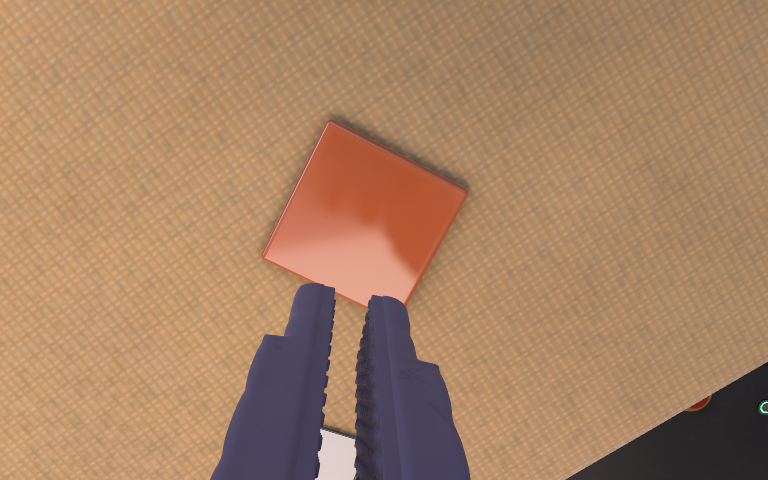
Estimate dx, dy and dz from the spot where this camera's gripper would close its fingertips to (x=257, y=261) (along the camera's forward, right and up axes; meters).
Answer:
(0.097, -0.046, 0.017)

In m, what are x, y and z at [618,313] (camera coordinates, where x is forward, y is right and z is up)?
(0.317, 0.111, -0.035)

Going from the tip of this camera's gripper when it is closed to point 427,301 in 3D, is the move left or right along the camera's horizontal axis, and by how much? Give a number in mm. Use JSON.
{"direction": "right", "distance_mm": 32}

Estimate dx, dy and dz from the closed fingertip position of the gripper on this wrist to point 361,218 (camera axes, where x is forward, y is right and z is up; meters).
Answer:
(0.089, 0.002, 0.036)

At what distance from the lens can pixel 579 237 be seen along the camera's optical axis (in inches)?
12.08

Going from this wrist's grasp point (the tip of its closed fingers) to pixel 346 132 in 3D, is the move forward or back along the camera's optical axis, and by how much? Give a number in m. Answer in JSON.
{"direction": "forward", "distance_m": 0.080}

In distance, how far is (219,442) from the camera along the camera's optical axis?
0.325 metres

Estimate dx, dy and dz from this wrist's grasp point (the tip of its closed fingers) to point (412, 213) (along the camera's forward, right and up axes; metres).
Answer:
(0.089, 0.024, 0.038)

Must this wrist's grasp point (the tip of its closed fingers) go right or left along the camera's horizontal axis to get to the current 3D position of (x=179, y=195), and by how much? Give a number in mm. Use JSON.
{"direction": "left", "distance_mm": 79}

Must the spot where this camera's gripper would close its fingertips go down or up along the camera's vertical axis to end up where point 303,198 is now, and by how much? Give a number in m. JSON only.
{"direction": "up", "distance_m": 0.045}

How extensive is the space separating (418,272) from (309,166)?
68mm

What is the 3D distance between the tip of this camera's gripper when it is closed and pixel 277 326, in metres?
0.113

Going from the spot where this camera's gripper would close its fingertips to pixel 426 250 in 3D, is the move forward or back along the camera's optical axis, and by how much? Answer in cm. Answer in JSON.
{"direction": "forward", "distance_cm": 9.4}

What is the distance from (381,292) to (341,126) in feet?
0.251

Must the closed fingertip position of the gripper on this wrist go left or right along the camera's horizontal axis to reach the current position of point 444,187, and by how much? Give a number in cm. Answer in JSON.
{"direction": "right", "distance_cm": 3.8}

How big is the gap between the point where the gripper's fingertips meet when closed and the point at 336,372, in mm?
118

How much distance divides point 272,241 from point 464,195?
0.087 meters

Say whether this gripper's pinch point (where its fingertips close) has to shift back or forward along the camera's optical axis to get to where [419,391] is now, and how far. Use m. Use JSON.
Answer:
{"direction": "back", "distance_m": 0.062}

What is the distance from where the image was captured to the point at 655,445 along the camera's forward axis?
84.7 centimetres

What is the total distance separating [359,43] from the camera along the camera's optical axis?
0.925 feet
